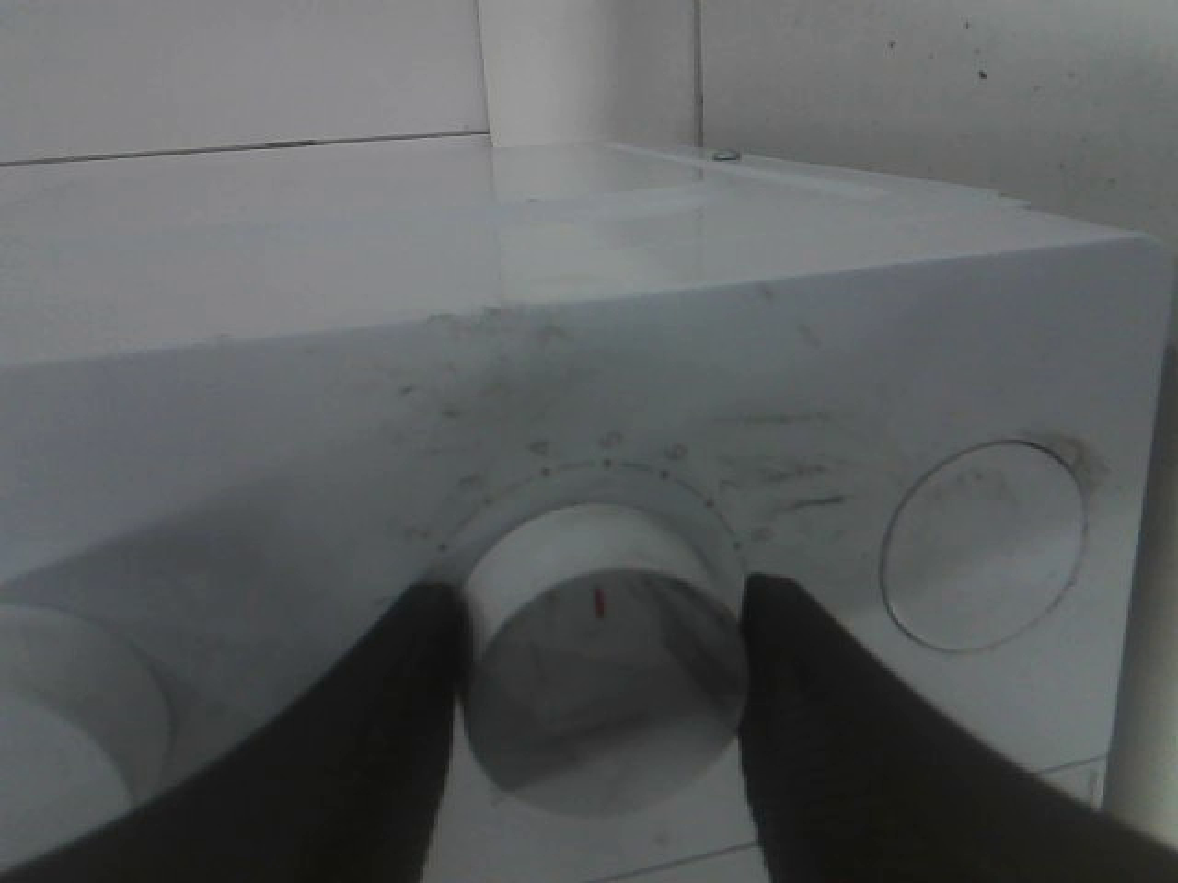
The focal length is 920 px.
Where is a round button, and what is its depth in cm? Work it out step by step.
Location: (981, 545)
Edges: (901, 628), (1065, 464)
Size in pixels = sqrt((1065 - 901)**2 + (628 - 464)**2) = 232 px
Physical size ~ 3.5 cm
Distance from the camera = focal length * physical size / size in pixels = 920 * 3.5 / 232 = 13.9 cm
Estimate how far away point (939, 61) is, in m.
0.213
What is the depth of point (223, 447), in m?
0.113
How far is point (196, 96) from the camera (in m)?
0.727
